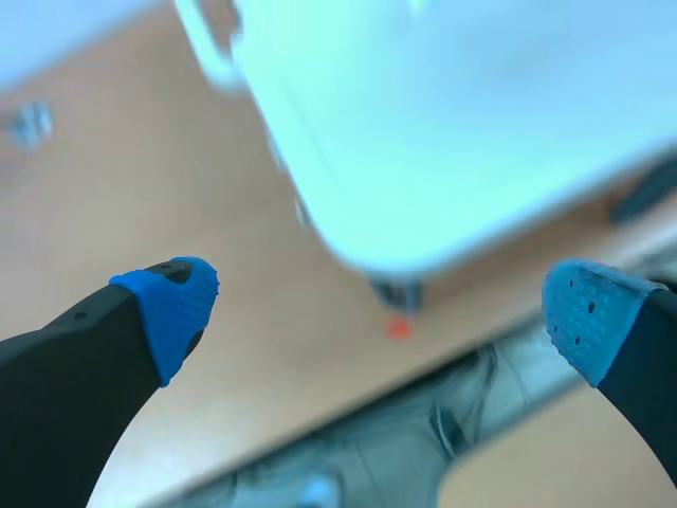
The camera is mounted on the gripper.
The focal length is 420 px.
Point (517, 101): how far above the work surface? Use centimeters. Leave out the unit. 22.9
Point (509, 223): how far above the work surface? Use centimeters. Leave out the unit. 22.8
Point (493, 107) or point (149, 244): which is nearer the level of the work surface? point (149, 244)
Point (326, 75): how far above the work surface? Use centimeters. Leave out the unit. 23.0
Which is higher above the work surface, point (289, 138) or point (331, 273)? point (289, 138)
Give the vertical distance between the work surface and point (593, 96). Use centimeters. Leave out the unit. 23.0
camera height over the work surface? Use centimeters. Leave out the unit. 45.9
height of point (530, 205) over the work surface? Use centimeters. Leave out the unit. 23.0
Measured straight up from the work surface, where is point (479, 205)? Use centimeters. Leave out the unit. 23.0
